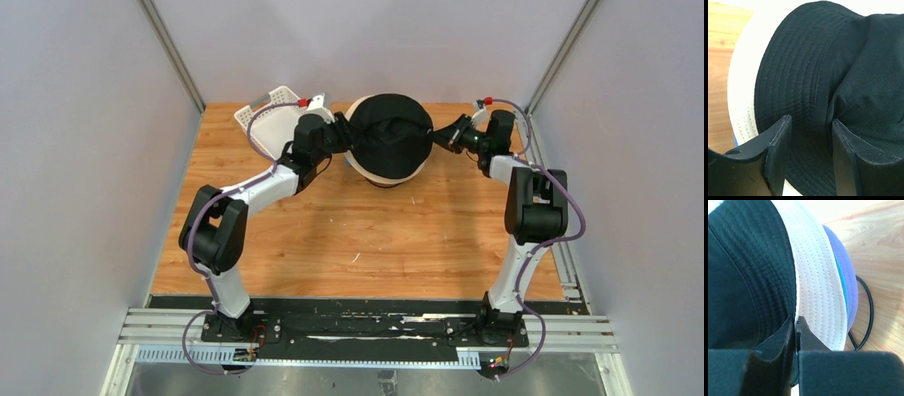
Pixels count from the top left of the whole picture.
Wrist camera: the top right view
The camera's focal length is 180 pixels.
Query: Determine whether the black brim at (880, 73) is within 2.9 centimeters of the end-effector fingertips. Yes or no?
Result: No
